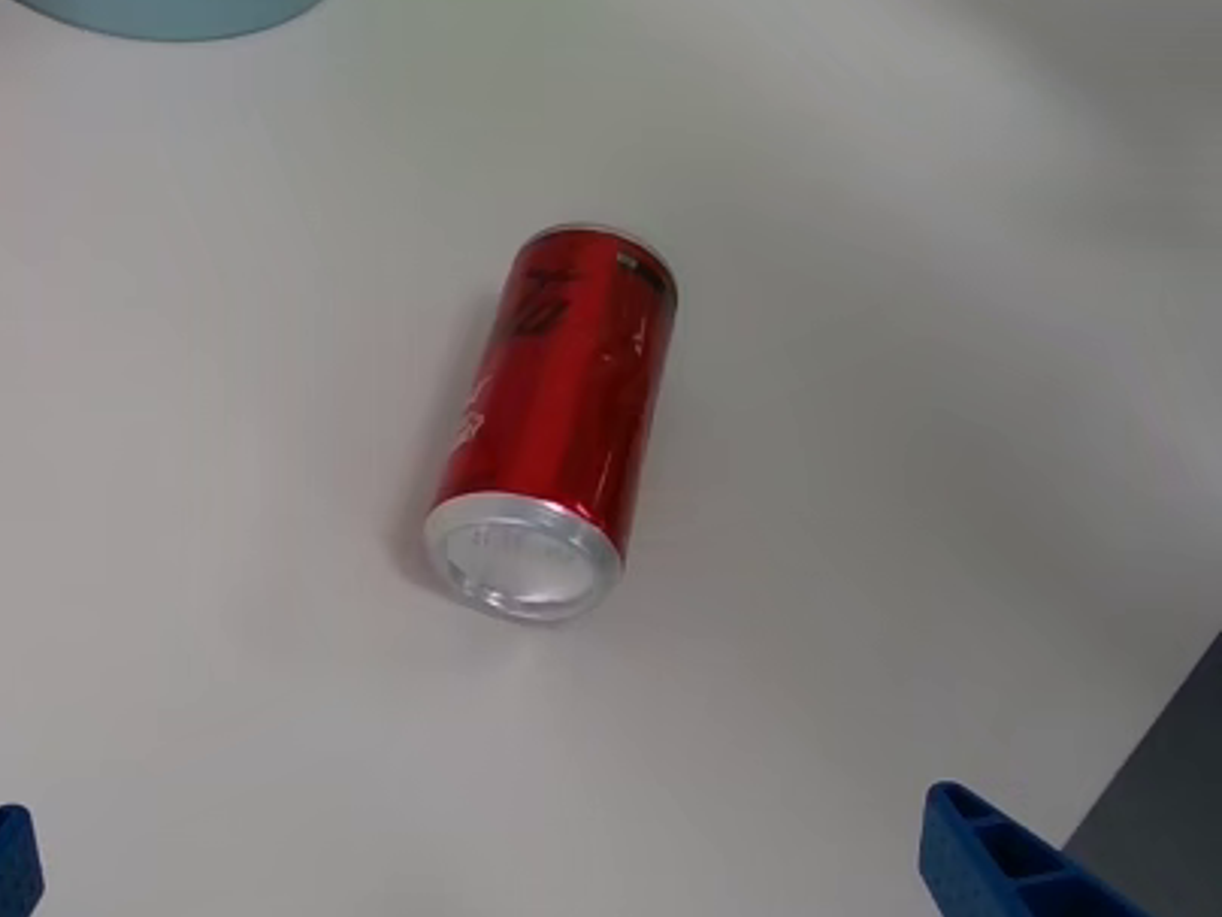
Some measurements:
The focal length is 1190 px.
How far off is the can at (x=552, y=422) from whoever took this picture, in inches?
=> 11.7in
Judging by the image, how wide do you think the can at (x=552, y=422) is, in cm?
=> 4.7cm
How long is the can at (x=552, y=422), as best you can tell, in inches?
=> 4.4in
